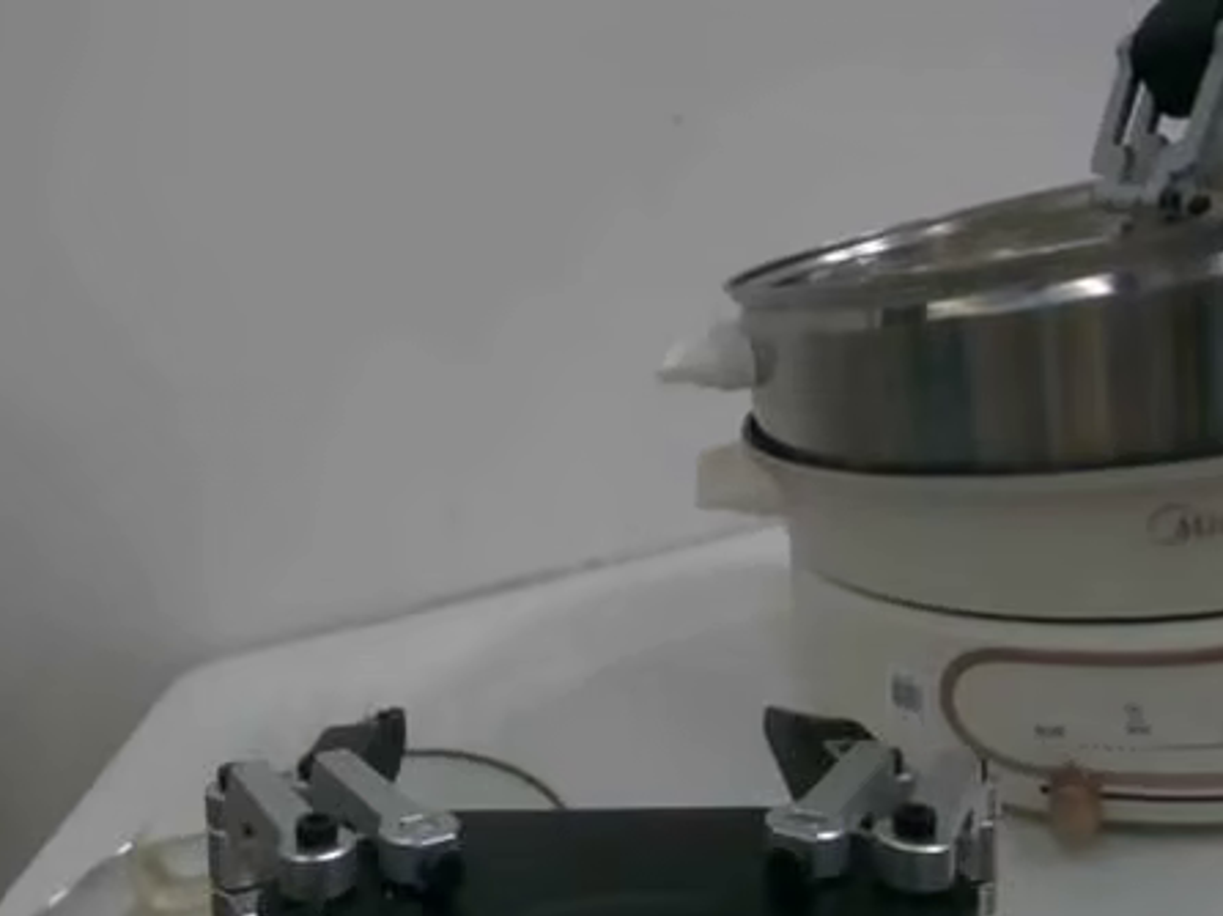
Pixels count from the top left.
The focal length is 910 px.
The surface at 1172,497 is 5.3 inches above the work surface.
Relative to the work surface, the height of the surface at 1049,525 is 5.1 inches.
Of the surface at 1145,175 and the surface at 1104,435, the surface at 1104,435 is lower.
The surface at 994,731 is 2.0 inches above the work surface.
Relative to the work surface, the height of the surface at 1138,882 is 0.0 inches.
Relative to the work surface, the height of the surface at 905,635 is 3.2 inches.
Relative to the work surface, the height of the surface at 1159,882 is 0.0 inches.
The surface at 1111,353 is 7.2 inches above the work surface.
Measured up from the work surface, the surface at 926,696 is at 2.3 inches.
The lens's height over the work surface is 9.9 inches.
